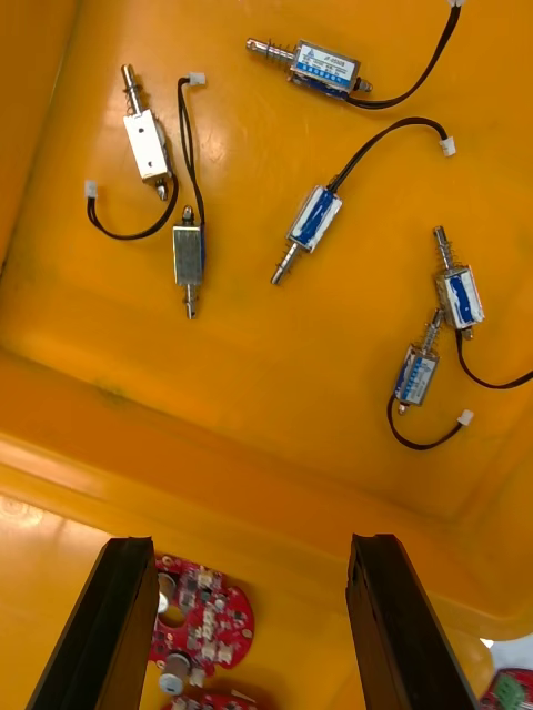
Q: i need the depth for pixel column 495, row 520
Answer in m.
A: About 0.246 m.
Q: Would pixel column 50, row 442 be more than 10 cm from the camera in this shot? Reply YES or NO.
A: YES.
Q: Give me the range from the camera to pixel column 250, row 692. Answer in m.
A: About 0.309 m.
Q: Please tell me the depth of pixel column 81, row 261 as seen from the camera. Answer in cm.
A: About 23.3 cm.
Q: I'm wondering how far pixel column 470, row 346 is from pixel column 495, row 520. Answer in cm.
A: About 10.0 cm.
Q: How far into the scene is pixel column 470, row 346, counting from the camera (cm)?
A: About 24.4 cm.
